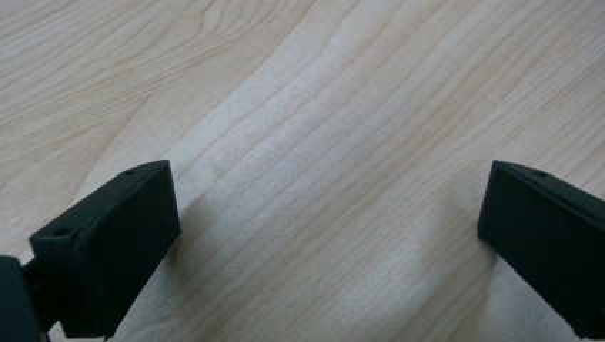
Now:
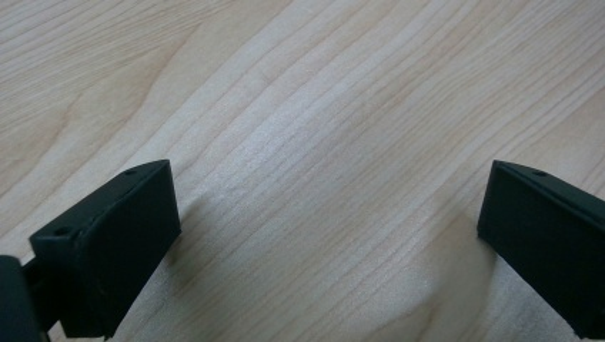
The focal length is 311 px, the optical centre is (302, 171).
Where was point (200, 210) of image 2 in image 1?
moved
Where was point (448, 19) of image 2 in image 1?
[433, 94]
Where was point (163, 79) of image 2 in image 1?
[101, 166]
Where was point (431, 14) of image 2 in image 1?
[414, 89]
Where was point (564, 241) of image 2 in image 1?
on the gripper
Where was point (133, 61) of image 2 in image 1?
[70, 142]
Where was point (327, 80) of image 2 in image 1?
[288, 172]
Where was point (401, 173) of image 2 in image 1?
[365, 300]
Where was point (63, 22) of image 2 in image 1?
out of view
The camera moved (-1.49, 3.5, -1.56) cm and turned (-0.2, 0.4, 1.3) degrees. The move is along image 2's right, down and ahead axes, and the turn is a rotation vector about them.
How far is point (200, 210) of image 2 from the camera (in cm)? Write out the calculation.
Same point in image 1: it moved, so can't triangulate
Depth by eye ≈ 9.8 cm
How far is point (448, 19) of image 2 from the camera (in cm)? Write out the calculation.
Same point in image 1: (433, 94)
Lens distortion: small
Corrected for the turn = (433, 94) rotated by (0.2, -0.4, -1.3) degrees = (429, 90)
Disparity in y = 90 − 19 = 71 px
Pixels from centre = 90 − 171 = -81 px
Depth = (focal length × move down − pixels from centre × move ahead) / disparity = (311 × 3.5 − (-81) × (-1.56)) / 71 = (1088.5 − 126.36) / 71 = 962.14 / 71 = 13.6 cm
